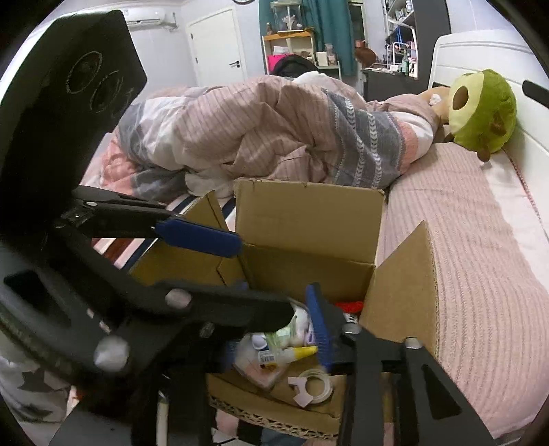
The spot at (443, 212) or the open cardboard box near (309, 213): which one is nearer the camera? Going with the open cardboard box near (309, 213).
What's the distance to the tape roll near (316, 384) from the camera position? I'd say 19 centimetres.
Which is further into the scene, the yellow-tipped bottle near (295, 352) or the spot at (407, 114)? I'd go with the spot at (407, 114).
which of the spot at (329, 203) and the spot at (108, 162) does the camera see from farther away That would be the spot at (108, 162).
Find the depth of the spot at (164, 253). Around 15 centimetres.
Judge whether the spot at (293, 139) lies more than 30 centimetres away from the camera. Yes.
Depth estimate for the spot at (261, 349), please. Depth: 21 centimetres.
